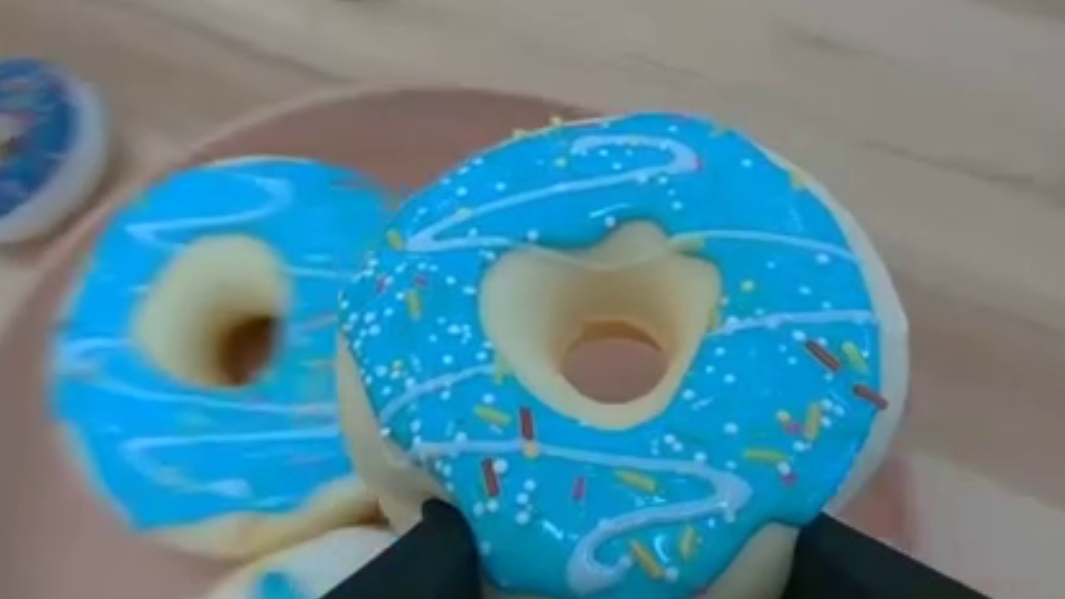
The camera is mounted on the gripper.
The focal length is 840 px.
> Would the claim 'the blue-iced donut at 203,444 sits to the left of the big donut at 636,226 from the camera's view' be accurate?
Yes
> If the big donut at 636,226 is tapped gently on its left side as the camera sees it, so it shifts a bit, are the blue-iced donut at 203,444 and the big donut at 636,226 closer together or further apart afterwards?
Further apart
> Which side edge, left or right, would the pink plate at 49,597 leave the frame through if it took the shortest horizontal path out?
Left
